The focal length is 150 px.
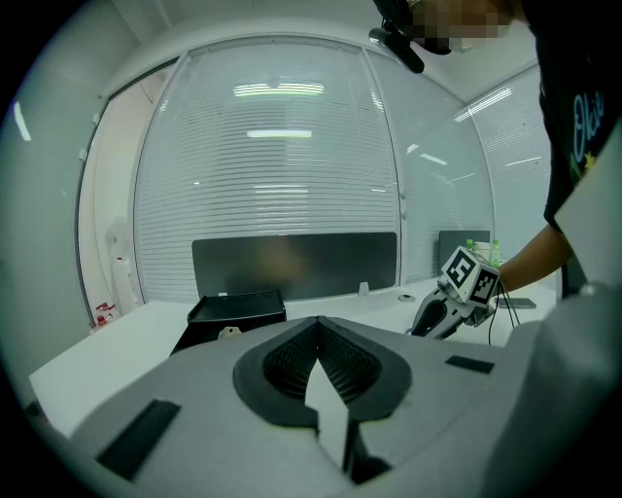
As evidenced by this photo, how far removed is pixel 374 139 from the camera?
0.568 meters

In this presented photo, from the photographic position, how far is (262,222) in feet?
1.691

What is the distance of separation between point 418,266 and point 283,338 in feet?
2.592

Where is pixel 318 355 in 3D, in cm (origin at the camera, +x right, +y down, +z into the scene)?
(0.4, 8.5, 9.8)

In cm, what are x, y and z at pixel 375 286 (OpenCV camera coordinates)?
(25.9, 16.9, 57.1)

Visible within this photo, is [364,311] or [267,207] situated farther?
[267,207]

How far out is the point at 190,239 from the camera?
18.46 inches

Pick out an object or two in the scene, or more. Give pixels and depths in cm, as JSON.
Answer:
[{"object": "black open box", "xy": [233, 309], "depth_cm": 34.0}]

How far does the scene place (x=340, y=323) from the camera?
0.315 ft

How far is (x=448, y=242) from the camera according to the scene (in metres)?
0.634

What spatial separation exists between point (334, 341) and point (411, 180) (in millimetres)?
797

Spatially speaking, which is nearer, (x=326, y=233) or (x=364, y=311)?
(x=364, y=311)

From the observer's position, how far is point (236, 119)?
46.8 cm

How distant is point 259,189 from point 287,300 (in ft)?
1.392

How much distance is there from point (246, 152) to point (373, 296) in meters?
0.763

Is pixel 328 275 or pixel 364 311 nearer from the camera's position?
pixel 364 311

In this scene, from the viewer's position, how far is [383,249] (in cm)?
56.2

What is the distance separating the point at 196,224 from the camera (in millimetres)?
471
